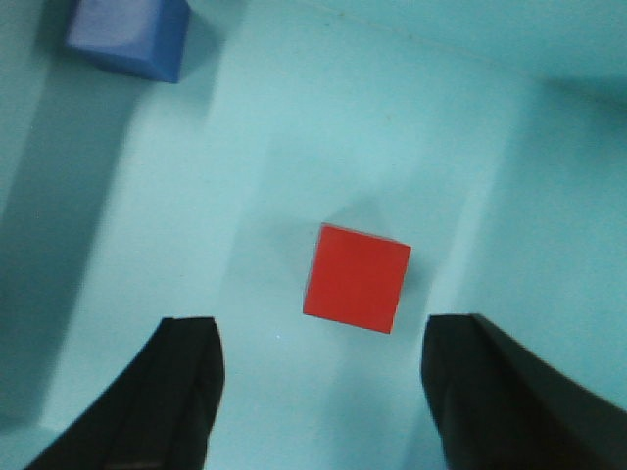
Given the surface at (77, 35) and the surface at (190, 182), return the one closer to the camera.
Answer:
surface at (77, 35)
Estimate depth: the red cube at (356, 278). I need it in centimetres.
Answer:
18.2
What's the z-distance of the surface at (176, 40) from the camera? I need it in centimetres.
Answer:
21.5
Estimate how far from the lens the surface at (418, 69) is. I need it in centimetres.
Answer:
22.6
